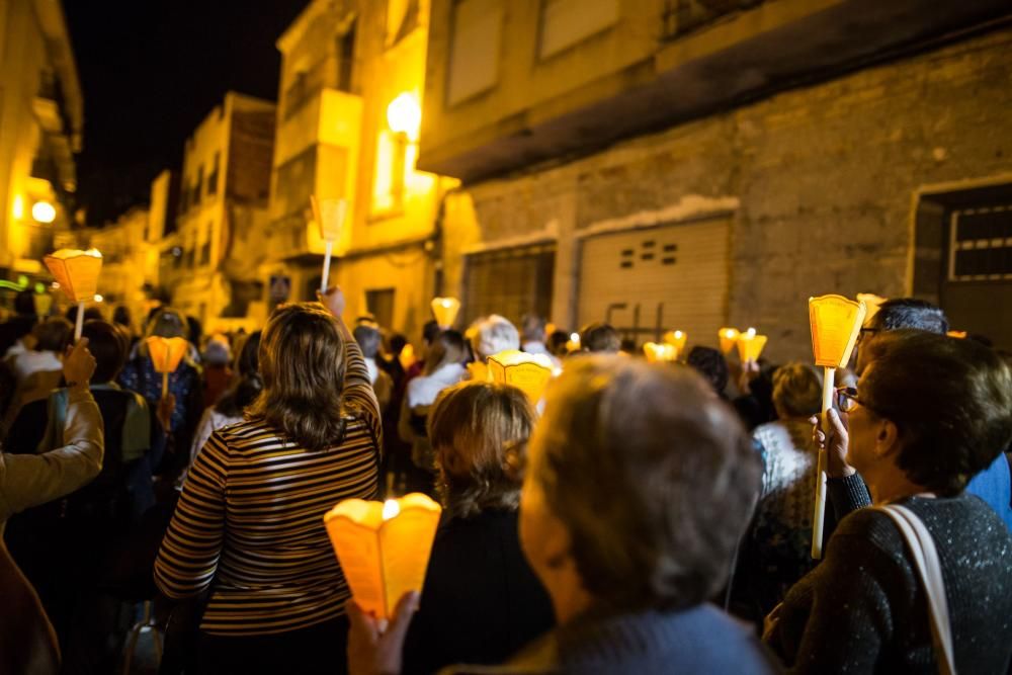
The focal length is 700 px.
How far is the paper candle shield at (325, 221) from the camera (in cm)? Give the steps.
Opposite edges: (327, 197), (327, 242)
Real span ~ 24.8 cm
Apparent span = 242 - 197 = 45 px
Depth = focal length * real span / apparent span = 700 * 24.8 / 45 = 385.8 cm
